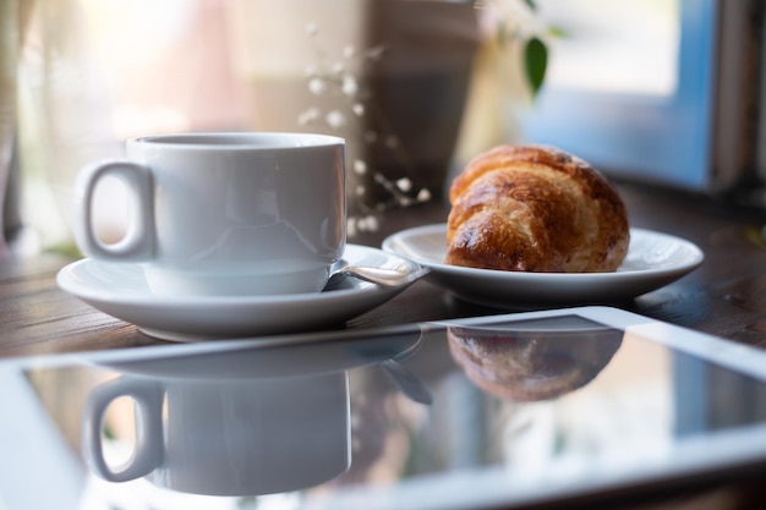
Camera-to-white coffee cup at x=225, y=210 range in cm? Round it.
56 cm.
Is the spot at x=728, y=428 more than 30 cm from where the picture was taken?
Yes.
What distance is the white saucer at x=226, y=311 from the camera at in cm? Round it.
54 cm.
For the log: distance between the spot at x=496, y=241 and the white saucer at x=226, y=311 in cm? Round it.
14 cm.
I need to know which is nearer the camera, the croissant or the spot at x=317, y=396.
The spot at x=317, y=396.
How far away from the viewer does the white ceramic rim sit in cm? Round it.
62 cm.
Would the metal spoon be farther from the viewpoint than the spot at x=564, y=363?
Yes.
